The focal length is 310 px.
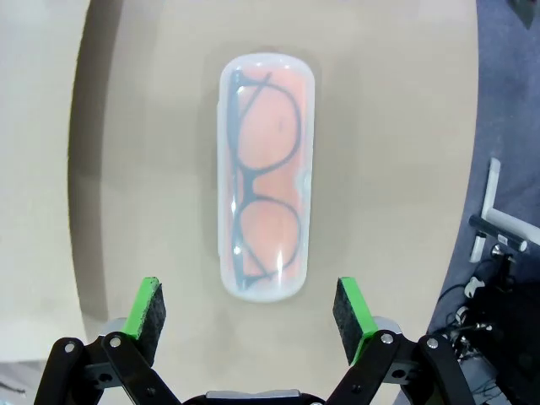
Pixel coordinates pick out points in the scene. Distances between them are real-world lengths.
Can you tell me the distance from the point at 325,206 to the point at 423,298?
12.9 cm

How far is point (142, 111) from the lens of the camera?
0.649ft

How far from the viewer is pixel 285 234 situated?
0.731ft

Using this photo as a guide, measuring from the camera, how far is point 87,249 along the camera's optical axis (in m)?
0.217

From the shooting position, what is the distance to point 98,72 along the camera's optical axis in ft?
0.617

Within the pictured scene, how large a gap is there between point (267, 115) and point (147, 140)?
0.287ft

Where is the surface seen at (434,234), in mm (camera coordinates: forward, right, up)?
(230, 138, -22)

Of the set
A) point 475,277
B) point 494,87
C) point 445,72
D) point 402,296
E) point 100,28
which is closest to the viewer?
point 100,28

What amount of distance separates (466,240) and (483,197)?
0.210 m

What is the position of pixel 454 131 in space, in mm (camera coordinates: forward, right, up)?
(212, 149, 63)

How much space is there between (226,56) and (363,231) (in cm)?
16.3

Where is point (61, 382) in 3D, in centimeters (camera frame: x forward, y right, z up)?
(6.7, -6.4, -5.3)

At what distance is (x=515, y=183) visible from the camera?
1.124 metres

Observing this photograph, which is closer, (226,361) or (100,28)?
(100,28)

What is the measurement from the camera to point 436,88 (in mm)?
203

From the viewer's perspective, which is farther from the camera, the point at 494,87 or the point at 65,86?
the point at 494,87

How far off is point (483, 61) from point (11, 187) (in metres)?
1.502

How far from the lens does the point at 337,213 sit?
22.2cm

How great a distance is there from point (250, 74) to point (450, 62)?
0.163 meters

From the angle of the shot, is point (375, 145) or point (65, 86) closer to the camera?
point (65, 86)

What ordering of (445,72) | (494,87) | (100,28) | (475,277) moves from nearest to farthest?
(100,28), (445,72), (494,87), (475,277)

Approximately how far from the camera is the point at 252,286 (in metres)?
0.231

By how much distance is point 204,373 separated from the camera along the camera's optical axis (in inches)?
9.83
